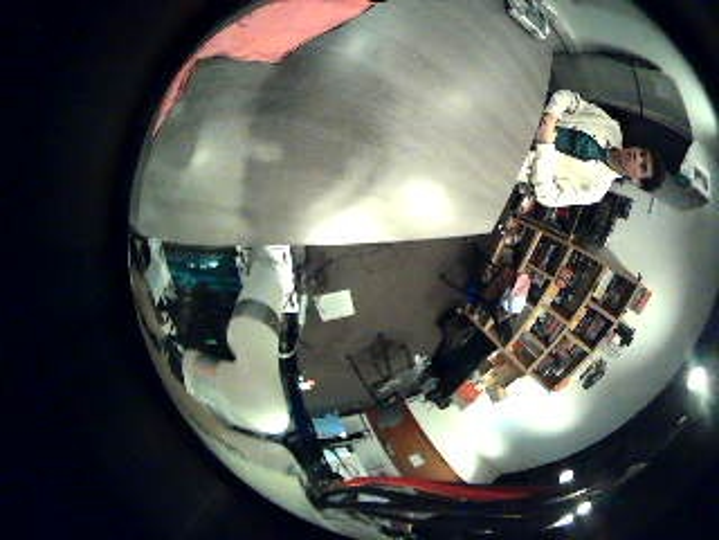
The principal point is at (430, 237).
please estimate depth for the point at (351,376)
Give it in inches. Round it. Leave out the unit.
66
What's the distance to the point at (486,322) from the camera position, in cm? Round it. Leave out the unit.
200
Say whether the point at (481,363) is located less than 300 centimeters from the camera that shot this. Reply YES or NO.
YES
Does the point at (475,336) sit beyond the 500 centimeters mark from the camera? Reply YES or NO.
NO
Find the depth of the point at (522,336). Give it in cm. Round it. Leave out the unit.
176
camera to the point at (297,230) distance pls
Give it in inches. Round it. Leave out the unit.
9
